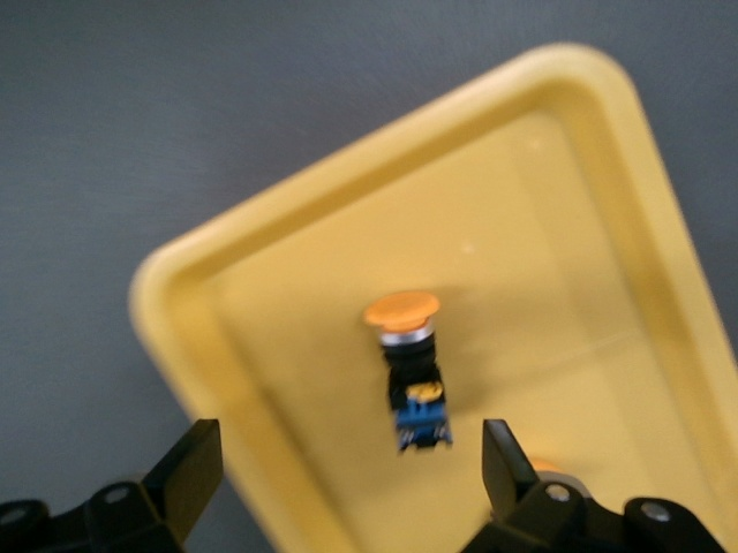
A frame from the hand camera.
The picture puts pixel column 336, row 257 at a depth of 24.8cm.
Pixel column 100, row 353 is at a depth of 27.4cm.
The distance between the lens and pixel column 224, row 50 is 22.9cm.
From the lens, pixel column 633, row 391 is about 25.5cm away.
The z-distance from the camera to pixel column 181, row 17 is 22.7cm.
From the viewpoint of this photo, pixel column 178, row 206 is 25.0cm away.
